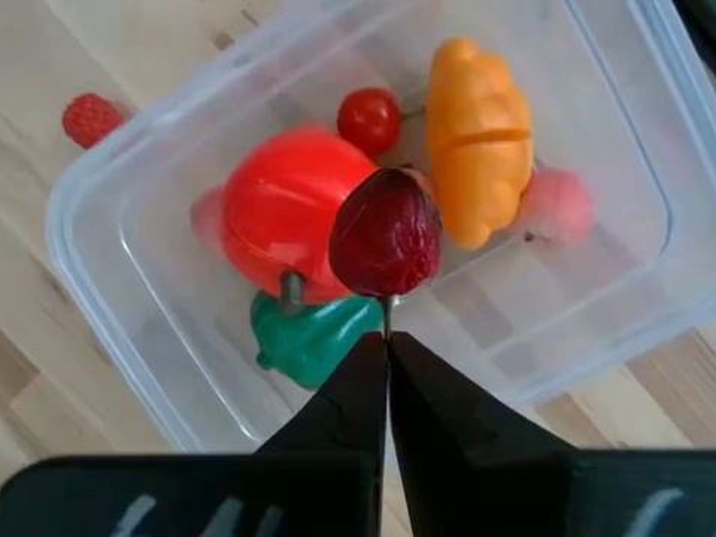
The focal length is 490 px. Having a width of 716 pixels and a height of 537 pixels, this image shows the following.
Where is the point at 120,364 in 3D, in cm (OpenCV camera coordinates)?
(-7.2, 2.9, 14.3)

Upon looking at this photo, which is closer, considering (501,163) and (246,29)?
(501,163)

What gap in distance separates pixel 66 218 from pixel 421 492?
0.12m

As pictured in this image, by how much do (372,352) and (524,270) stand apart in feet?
0.47

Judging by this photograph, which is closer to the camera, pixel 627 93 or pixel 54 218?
pixel 54 218

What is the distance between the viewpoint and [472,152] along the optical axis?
0.538 ft

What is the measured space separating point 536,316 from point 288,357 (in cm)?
11.2

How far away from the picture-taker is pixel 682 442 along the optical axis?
225 millimetres

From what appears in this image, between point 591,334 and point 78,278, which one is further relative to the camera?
point 591,334

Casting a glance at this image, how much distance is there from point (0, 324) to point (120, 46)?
5.99 inches

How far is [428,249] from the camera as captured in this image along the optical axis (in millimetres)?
102

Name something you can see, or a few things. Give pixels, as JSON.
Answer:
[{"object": "tupperware", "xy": [129, 179]}]

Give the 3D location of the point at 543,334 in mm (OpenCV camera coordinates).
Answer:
(83, 30, 220)

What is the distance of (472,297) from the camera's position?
0.22 meters

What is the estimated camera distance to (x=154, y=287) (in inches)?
9.11

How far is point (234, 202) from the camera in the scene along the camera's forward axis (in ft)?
0.48

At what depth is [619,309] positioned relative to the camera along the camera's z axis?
0.705ft

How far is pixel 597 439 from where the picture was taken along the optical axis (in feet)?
0.75
